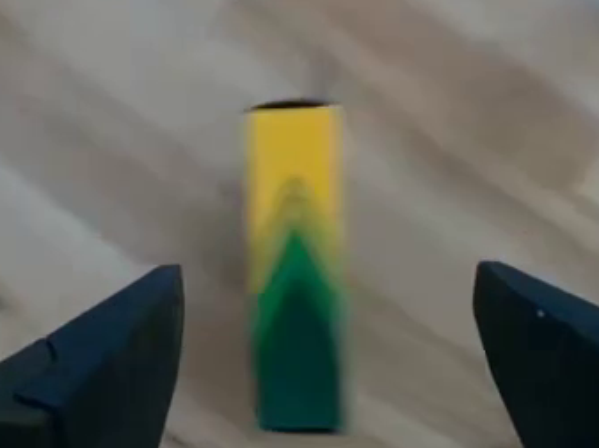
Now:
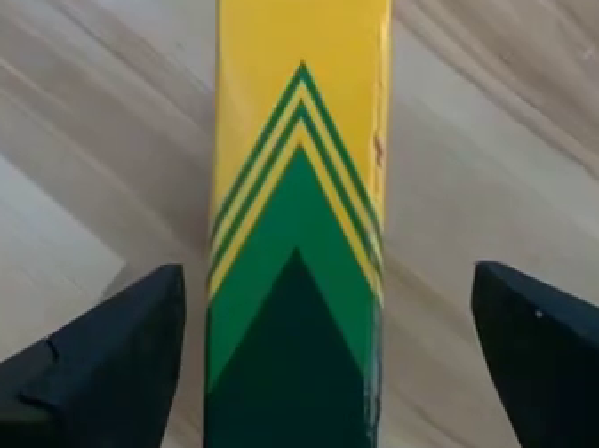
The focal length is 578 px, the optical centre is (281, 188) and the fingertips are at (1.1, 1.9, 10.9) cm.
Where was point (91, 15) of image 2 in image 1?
[146, 130]
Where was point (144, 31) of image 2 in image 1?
[182, 139]
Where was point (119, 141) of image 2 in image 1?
[169, 213]
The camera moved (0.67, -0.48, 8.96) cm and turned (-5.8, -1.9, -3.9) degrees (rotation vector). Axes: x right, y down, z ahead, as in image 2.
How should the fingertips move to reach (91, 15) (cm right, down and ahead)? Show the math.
In image 1: (146, 130)
Lens distortion: small
Without the rotation = (146, 130) rotated by (5.8, 1.9, 3.9) degrees = (170, 62)
Disparity in x = 170 − 91 = 79 px
Pixels from centre = 170 − 281 = -111 px
Depth = (focal length × move right − pixels from centre × move ahead) ÷ disparity = (578 × 0.67 − (-111) × 8.96) ÷ 79 = (387.26 − (-994.56)) ÷ 79 = 1381.82 ÷ 79 = 17.5 cm
Right of the camera = (x − centre x) × depth ÷ focal length = (91 − 281) × 17.5 ÷ 578 = -5.8 cm
Down from the camera = (y − centre y) × depth ÷ focal length = (15 − 188) × 17.5 ÷ 578 = -5.2 cm
Offset = (right, down, depth) − fingertips = (-5.8, -5.2, 17.5) − (1.1, 1.9, 10.9) = (-6.9, -7.1, 6.6) cm
Between the fingers? no
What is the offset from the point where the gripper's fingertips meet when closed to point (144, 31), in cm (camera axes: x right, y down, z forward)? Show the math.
In image 1: (182, 139)
Lens distortion: small
Without the rotation = (182, 139) rotated by (5.8, 1.9, 3.9) degrees = (206, 74)
Disparity in x = 206 − 144 = 62 px
Pixels from centre = 206 − 281 = -75 px
Depth = (focal length × move right − pixels from centre × move ahead) ÷ disparity = (578 × 0.67 − (-75) × 8.96) ÷ 62 = (387.26 − (-672)) ÷ 62 = 1059.26 ÷ 62 = 17.1 cm
Right of the camera = (x − centre x) × depth ÷ focal length = (144 − 281) × 17.1 ÷ 578 = -4.1 cm
Down from the camera = (y − centre y) × depth ÷ focal length = (31 − 188) × 17.1 ÷ 578 = -4.6 cm
Offset = (right, down, depth) − fingertips = (-4.1, -4.6, 17.1) − (1.1, 1.9, 10.9) = (-5.2, -6.5, 6.2) cm
Between the fingers? no
